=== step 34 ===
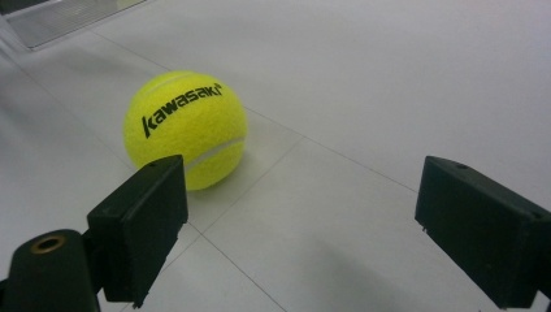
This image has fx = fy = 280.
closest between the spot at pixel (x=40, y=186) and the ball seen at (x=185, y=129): The ball seen at (x=185, y=129)
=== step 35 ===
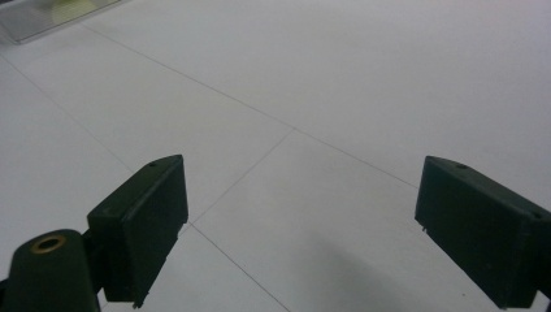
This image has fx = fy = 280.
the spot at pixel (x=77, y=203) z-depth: 17 cm
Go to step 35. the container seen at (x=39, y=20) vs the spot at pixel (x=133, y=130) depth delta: 16 cm
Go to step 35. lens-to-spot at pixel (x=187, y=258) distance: 14 cm
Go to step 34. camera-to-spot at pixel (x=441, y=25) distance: 28 cm
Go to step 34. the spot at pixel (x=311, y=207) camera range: 16 cm
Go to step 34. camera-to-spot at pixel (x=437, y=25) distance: 28 cm
